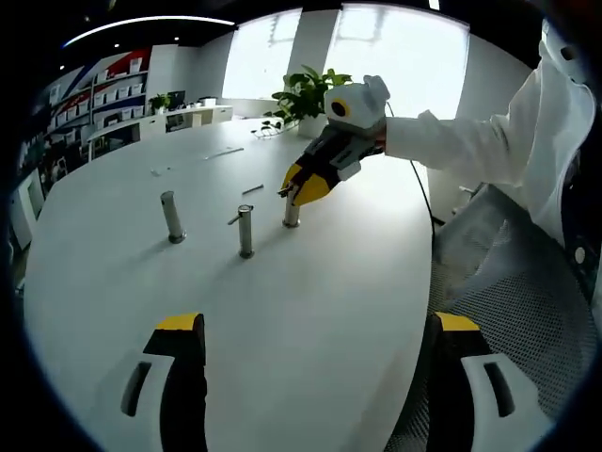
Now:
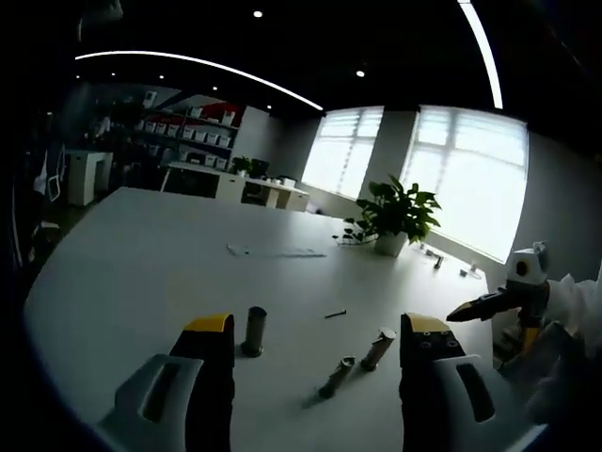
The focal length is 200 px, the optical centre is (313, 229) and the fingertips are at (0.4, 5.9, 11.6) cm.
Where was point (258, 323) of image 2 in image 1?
[170, 206]
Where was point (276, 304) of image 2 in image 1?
[196, 198]
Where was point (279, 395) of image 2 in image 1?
[203, 266]
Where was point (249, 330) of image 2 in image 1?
[167, 218]
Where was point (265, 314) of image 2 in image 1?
[172, 196]
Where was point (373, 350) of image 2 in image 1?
[288, 207]
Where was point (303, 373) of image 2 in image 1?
[223, 243]
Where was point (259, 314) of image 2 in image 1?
[168, 198]
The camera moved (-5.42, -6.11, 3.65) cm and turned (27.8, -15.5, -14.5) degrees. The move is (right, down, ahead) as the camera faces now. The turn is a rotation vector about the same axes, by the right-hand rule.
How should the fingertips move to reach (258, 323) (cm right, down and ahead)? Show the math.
Match in image 1: (170, 206)
Lens distortion: too large to triangulate
Depth by eye ≈ 18.4 cm
Right of the camera ≈ -5.7 cm
Down from the camera ≈ 9.6 cm
From the fingertips = (right, down, depth) - fingertips = (-5.7, 9.6, 18.4) - (0.4, 5.9, 11.6) = (-6.1, 3.7, 6.8) cm
Between the fingers? no
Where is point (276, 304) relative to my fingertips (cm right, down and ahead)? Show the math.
Match in image 1: (196, 198)
Lens distortion: too large to triangulate
Depth by eye ≈ 31.3 cm
Right of the camera ≈ -6.3 cm
Down from the camera ≈ 12.5 cm
From the fingertips = (right, down, depth) - fingertips = (-6.3, 12.5, 31.3) - (0.4, 5.9, 11.6) = (-6.7, 6.6, 19.7) cm
Between the fingers? no
